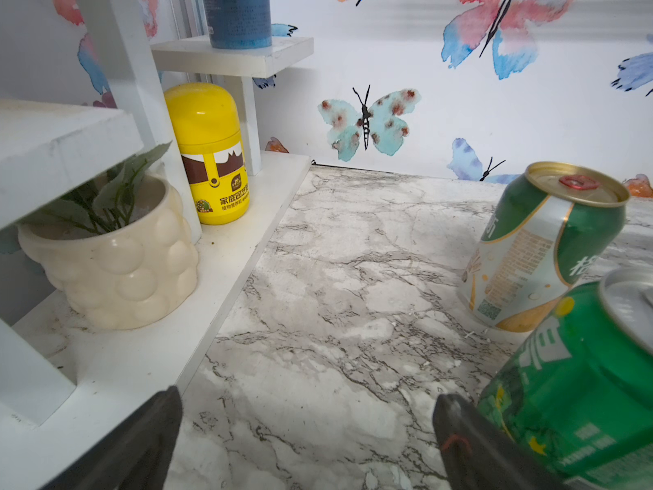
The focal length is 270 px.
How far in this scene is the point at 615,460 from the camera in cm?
11.3

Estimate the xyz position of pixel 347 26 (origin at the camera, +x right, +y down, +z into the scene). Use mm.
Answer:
(27, -278, 383)

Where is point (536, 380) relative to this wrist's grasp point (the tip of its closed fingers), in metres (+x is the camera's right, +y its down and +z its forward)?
(0.104, 0.007, 0.041)

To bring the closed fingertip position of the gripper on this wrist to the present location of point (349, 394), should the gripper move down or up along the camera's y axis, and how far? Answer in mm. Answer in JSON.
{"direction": "down", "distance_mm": 45}

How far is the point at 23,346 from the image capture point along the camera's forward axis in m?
0.132

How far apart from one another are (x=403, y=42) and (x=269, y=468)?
0.461 m

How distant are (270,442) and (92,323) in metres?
0.150

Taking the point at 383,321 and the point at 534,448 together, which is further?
the point at 383,321

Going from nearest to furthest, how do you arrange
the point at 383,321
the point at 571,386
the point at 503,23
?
the point at 571,386, the point at 383,321, the point at 503,23

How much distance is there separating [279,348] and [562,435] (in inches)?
6.39

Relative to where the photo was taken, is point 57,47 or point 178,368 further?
point 57,47

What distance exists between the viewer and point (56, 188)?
3.47 inches

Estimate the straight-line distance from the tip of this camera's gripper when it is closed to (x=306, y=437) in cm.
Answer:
9.5

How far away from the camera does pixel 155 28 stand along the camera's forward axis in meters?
0.362

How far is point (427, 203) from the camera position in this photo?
1.247ft

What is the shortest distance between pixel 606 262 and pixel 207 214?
0.422 meters

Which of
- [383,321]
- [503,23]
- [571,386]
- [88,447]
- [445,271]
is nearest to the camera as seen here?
[571,386]

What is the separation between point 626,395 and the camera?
10.4 cm

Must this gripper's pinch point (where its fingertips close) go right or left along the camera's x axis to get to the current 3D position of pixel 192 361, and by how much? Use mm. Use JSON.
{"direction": "left", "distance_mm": 89}

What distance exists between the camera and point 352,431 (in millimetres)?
173

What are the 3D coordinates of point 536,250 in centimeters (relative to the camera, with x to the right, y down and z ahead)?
(13.4, 0.3, 18.7)

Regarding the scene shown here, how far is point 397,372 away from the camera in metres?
0.204

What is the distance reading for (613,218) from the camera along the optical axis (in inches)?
6.67

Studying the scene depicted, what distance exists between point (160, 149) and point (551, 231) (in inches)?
10.41

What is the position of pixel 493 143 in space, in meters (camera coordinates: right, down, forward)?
(0.245, -0.140, 0.430)

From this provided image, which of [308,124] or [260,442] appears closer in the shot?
[260,442]

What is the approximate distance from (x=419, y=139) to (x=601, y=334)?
0.382 meters
